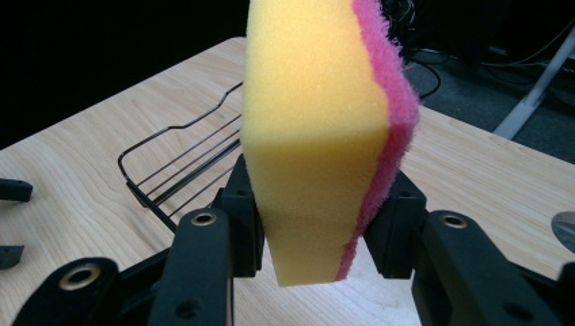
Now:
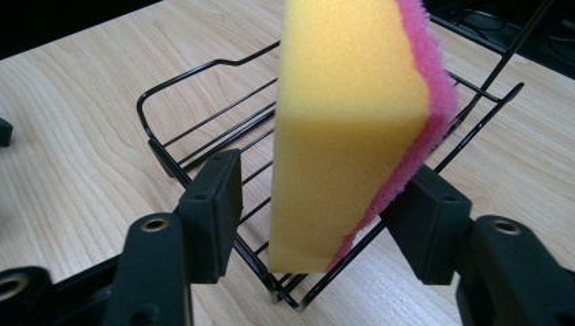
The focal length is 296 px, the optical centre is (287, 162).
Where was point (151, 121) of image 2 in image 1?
[130, 172]
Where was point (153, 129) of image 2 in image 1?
[130, 175]
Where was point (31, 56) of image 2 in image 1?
[41, 136]
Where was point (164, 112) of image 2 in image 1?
[140, 164]
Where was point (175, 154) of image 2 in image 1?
[148, 192]
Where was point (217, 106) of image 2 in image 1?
[177, 156]
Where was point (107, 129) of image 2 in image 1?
[99, 181]
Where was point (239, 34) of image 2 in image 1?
[194, 102]
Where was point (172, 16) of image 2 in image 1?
[145, 95]
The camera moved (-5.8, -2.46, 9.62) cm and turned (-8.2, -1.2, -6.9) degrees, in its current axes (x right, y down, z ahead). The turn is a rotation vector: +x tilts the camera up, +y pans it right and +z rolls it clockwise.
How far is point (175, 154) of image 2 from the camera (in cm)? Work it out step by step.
Same point in image 1: (148, 192)
Lens distortion: small
Without the rotation = (148, 192) rotated by (8.2, 1.2, 6.9) degrees = (155, 133)
Shift in y = 133 − 154 = -21 px
Pixels from centre = 133 − 162 = -29 px
Depth = (focal length × move down − pixels from centre × move ahead) / shift = (296 × (-2.46) − (-29) × 9.62) / (-21) = (-728.16 − (-278.98)) / (-21) = -449.18 / (-21) = 21.4 cm
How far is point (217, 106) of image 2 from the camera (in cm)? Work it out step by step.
Same point in image 1: (177, 156)
Lens distortion: small
Without the rotation = (177, 156) rotated by (8.2, 1.2, 6.9) degrees = (186, 100)
Shift in x = 186 − 217 = -31 px
Pixels from centre = 186 − 287 = -101 px
Depth = (focal length × move right − pixels from centre × move ahead) / shift = (296 × (-5.8) − (-101) × 9.62) / (-31) = (-1716.8 − (-971.62)) / (-31) = -745.18 / (-31) = 24.0 cm
